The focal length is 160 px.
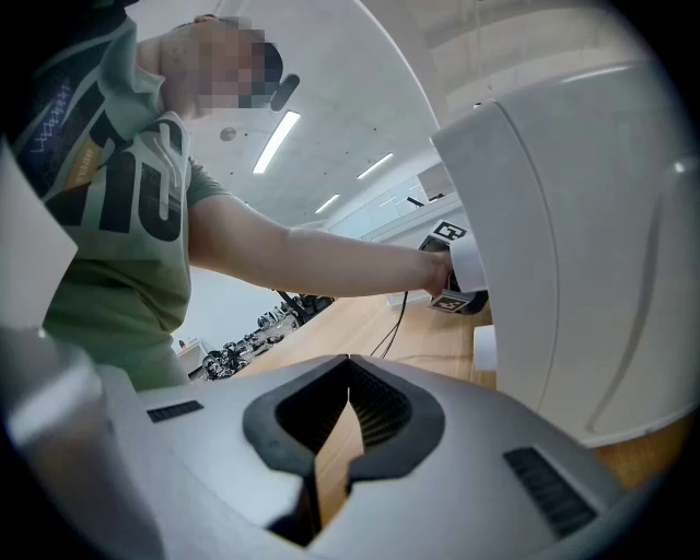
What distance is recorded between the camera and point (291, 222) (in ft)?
17.99

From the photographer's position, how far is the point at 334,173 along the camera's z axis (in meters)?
4.92

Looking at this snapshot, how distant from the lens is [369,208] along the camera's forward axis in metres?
5.57

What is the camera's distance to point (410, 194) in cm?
465.3

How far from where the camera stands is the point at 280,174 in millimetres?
3708

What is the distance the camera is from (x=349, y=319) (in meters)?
0.62

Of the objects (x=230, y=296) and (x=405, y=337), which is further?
(x=230, y=296)

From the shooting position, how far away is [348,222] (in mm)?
6195

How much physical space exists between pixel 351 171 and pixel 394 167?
148.4cm

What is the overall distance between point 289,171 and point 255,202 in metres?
1.48

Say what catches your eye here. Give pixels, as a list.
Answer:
- cable (397, 325)

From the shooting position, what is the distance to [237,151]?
2263 millimetres

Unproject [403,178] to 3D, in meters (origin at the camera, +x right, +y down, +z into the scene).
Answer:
(1.603, -3.085, 4.564)

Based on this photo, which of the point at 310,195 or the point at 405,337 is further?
the point at 310,195

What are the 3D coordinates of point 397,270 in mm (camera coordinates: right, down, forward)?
(71, -12, 247)

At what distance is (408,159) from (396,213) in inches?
68.92

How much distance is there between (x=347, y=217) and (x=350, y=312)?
236.18 inches

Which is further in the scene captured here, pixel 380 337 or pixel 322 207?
pixel 322 207
